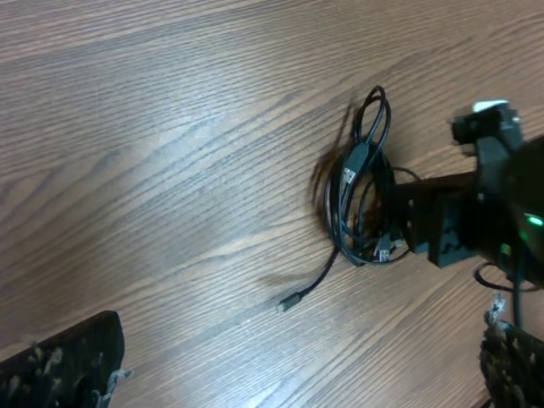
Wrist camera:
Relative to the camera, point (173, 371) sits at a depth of 36.8 cm.
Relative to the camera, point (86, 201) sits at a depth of 33.9 cm.
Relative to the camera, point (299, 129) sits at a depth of 39.4 cm.
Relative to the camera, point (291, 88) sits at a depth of 38.9 cm.
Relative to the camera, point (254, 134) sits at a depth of 37.9 cm.
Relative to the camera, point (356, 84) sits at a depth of 41.1 cm.
